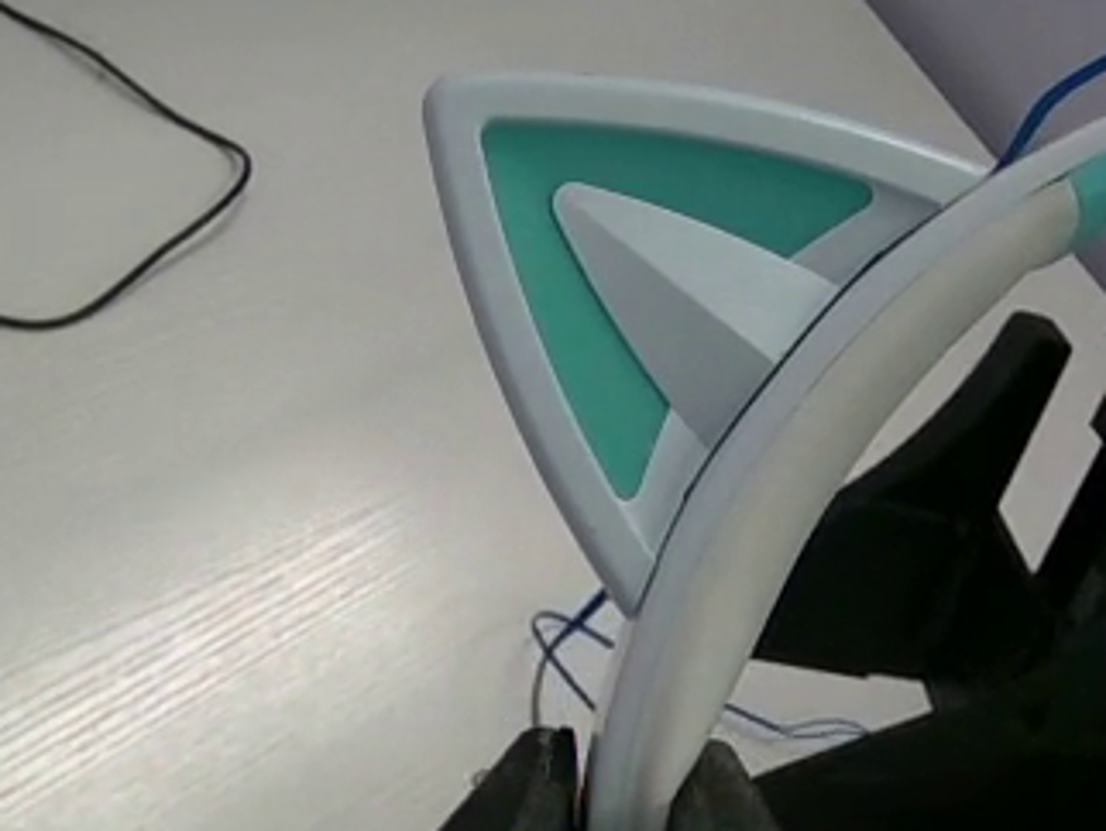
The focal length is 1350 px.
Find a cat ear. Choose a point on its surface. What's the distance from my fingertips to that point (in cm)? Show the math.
Where the fingertips would meet: pixel (626, 760), depth ≈ 14.9 cm
Cat ear: pixel (650, 235), depth ≈ 12.2 cm
Forward = object depth - fingertip depth = 12.2 - 14.9 = -2.7 cm
Right of the fingertips ≈ 0.3 cm
Down from the fingertips ≈ -5.1 cm
Total distance = √(forward² + right² + down²) = √((-2.7)² + 0.3² + (-5.1)²) = 5.8 cm
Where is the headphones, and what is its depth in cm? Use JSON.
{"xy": [712, 283], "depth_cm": 12.2}
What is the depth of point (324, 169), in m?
0.59
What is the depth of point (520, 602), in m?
0.54
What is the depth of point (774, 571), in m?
0.12
